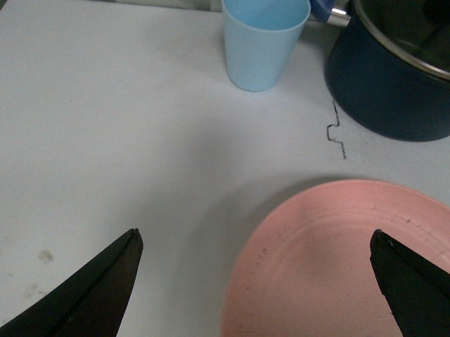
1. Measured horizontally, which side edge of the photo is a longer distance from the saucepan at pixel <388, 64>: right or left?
left
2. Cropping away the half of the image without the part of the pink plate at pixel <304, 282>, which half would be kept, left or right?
right
